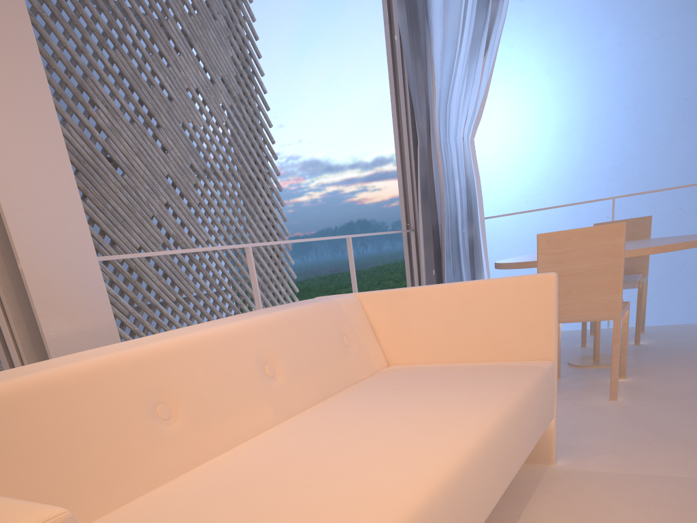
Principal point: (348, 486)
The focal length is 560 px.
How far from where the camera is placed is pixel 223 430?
76 cm

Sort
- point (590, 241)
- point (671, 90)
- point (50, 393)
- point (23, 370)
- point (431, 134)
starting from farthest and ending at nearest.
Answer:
1. point (671, 90)
2. point (431, 134)
3. point (590, 241)
4. point (23, 370)
5. point (50, 393)

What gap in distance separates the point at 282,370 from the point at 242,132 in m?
4.00

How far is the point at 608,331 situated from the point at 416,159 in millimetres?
1060

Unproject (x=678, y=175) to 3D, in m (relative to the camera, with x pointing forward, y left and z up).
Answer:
(6.76, -3.99, 3.76)

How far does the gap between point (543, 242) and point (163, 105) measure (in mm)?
3039

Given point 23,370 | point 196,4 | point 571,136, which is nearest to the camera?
point 23,370

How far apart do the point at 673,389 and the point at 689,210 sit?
7.09 metres

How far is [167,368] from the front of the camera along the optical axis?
27.9 inches

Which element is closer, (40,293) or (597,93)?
(40,293)

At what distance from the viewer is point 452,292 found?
1.04 metres

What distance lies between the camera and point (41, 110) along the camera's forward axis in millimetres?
918

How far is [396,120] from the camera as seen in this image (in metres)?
2.27

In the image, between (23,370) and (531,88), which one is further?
(531,88)

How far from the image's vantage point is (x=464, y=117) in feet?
7.12

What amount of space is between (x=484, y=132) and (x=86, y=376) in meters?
8.64

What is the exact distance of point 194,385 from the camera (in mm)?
736

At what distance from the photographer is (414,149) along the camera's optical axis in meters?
2.29

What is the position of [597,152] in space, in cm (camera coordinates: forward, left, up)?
(706, -313, 421)

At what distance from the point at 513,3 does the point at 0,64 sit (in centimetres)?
841

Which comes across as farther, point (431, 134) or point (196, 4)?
point (196, 4)

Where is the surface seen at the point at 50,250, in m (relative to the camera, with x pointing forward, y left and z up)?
(0.95, 0.50, 0.40)

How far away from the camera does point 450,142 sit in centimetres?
224
